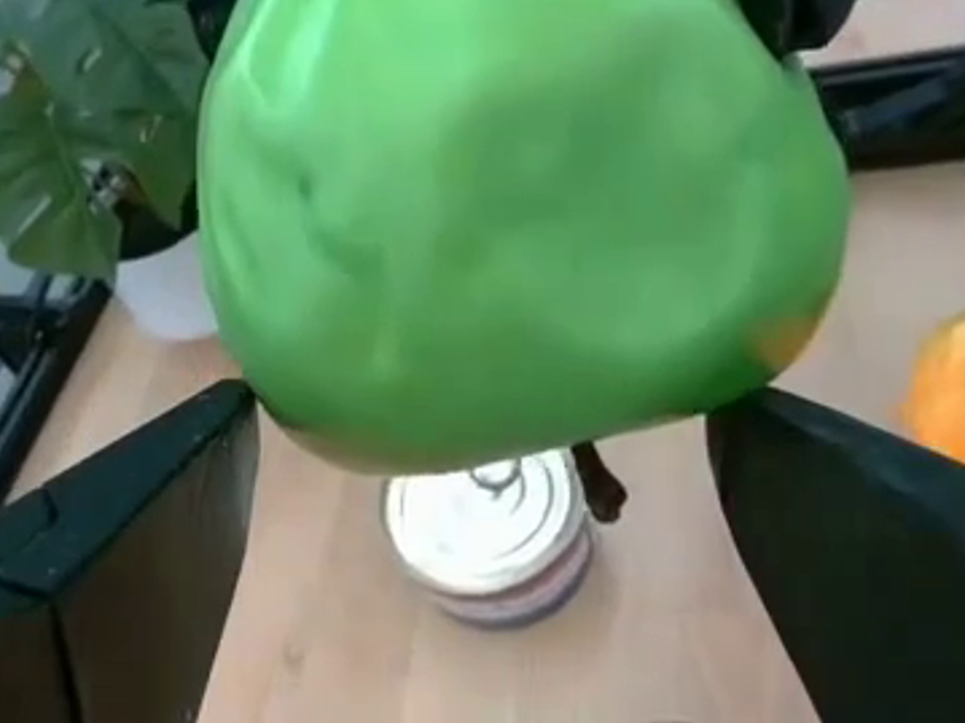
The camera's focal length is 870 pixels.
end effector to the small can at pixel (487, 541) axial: 17.6 cm
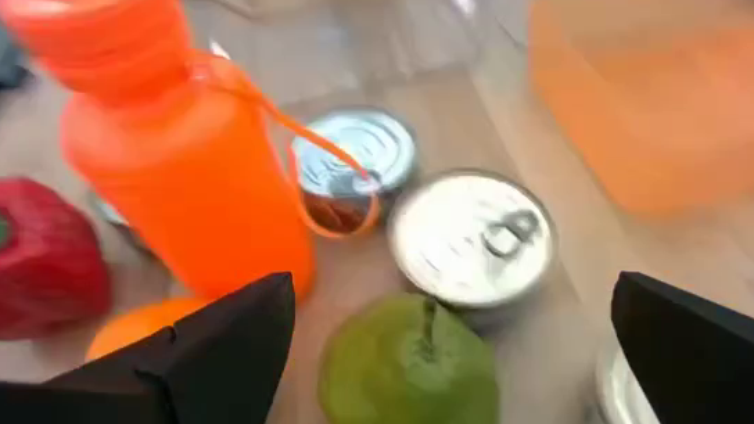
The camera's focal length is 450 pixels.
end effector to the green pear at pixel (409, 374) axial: 3.5 cm
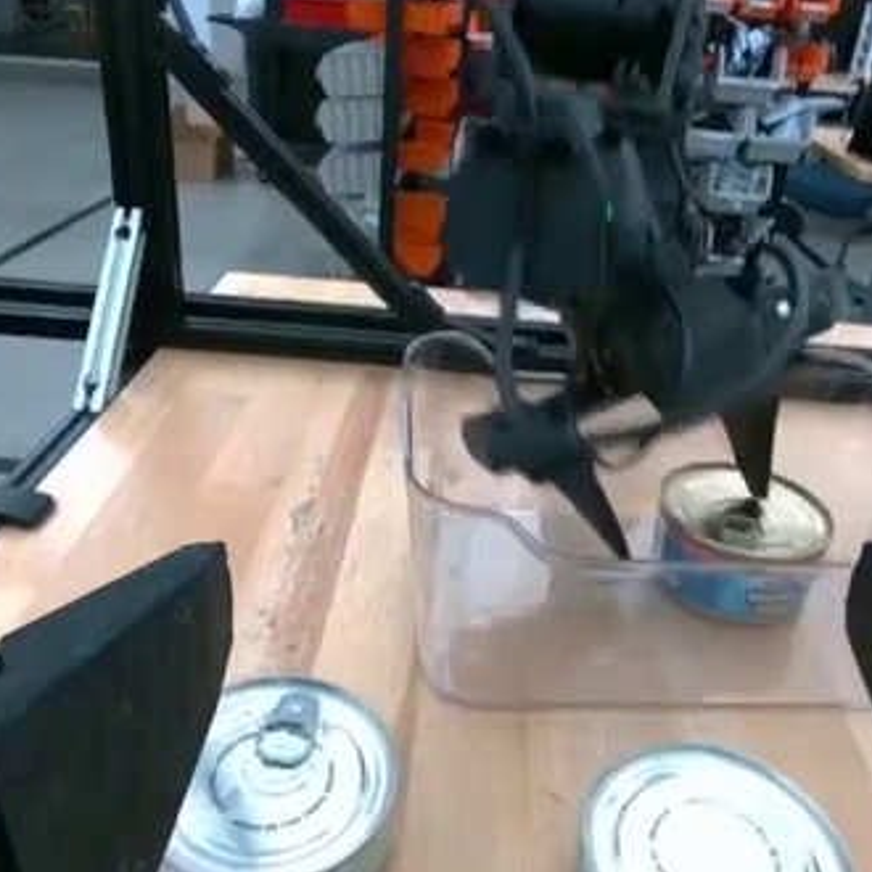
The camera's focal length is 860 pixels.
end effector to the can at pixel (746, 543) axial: 26.8 cm
